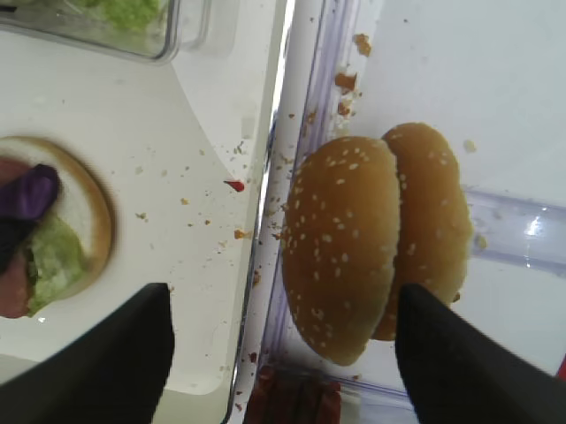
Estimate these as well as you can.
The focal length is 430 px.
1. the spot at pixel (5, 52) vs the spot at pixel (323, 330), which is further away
the spot at pixel (5, 52)
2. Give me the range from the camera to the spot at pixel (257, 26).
approx. 20.3cm
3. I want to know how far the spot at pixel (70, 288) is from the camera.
approx. 22.8cm
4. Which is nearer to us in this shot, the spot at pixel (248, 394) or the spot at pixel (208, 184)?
the spot at pixel (208, 184)
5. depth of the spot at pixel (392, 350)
approx. 25.3cm
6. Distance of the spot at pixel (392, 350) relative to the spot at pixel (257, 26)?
approx. 19.1cm
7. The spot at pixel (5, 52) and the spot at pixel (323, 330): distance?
approx. 21.0cm
